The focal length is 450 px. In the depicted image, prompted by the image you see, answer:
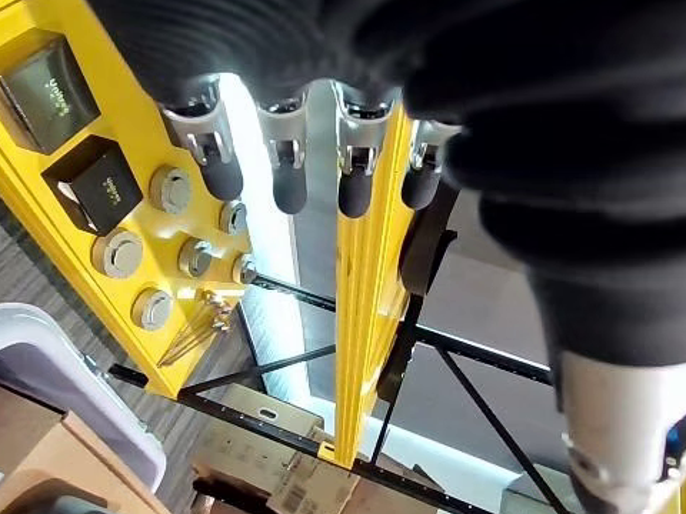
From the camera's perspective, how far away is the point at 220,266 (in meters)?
1.091

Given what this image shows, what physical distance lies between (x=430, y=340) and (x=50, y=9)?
1.066 metres

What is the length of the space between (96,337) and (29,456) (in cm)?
82.3

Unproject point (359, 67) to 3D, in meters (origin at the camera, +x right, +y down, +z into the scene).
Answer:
(0.002, -0.030, 0.075)

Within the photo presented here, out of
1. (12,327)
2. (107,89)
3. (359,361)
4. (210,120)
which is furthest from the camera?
(107,89)

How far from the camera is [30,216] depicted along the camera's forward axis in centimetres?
59.9

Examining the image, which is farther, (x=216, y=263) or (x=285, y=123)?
(x=216, y=263)

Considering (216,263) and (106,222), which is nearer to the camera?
(106,222)

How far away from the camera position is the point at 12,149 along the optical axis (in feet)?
1.806

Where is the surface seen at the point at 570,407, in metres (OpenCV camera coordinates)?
(0.041, 0.028, 0.080)

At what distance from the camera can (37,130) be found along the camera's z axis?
54.8 cm

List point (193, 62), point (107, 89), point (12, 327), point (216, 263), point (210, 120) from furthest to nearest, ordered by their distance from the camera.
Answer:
point (216, 263) → point (107, 89) → point (12, 327) → point (210, 120) → point (193, 62)

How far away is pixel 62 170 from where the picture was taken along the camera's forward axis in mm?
611

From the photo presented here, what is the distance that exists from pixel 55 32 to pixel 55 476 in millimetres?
517

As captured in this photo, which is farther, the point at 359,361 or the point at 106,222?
the point at 106,222

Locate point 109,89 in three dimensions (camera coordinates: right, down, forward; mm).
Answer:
(-336, -238, 667)

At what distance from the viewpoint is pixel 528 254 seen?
67 mm

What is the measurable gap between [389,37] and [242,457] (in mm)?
1717

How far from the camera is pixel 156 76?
0.298 feet

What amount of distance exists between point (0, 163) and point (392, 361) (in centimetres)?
71.6

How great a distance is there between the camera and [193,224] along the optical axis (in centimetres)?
94.9

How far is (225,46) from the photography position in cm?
8.1

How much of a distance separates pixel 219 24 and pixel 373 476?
1.103 m
